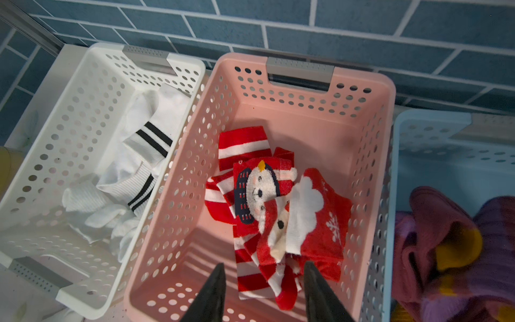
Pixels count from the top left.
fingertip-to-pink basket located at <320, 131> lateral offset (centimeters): right 9
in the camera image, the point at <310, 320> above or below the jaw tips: below
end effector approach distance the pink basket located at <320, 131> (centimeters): 21
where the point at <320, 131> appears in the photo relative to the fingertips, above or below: above
